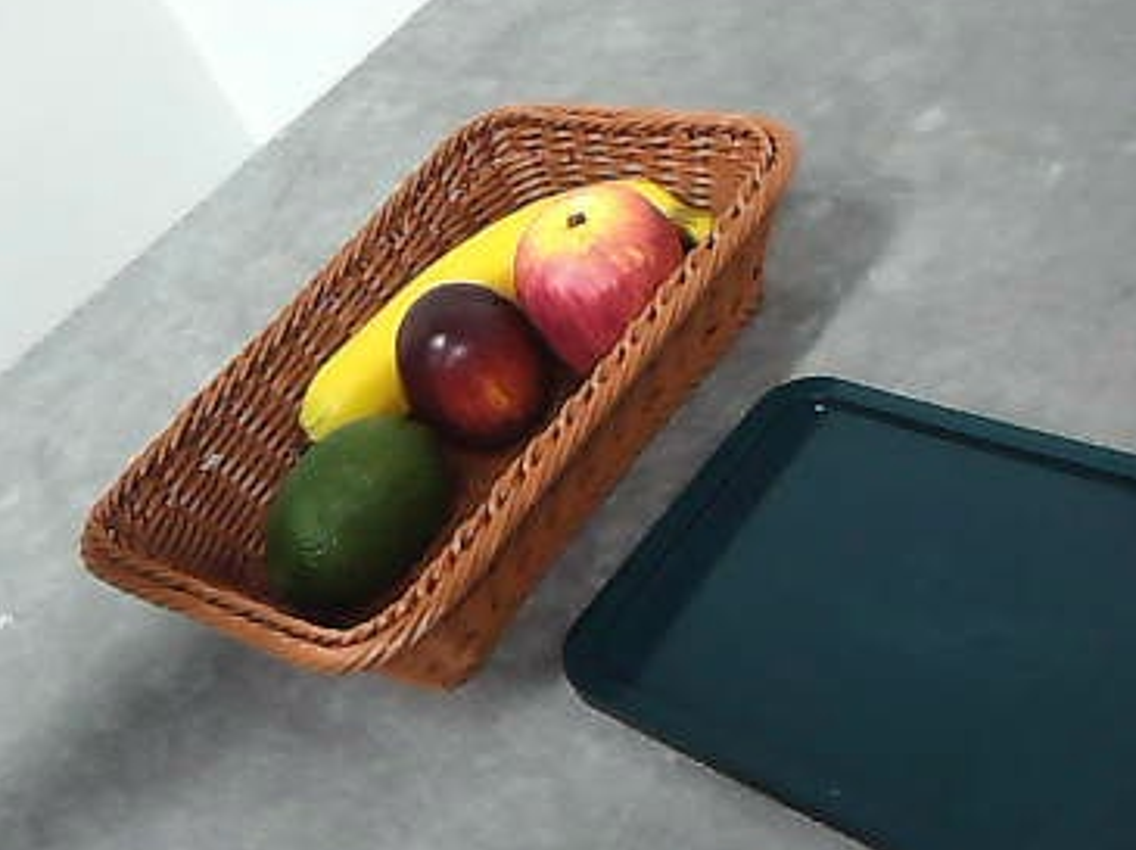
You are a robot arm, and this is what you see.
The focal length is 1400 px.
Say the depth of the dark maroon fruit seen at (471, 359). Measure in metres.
Approx. 0.543 metres
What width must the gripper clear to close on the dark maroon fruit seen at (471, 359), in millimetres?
Approx. 58 millimetres
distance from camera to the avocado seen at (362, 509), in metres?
Approx. 0.516 metres
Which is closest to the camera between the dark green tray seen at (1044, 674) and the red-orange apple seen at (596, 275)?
The dark green tray
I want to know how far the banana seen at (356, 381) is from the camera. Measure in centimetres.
Approx. 57.8 centimetres
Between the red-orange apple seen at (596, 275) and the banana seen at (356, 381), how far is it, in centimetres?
Approx. 11.5 centimetres
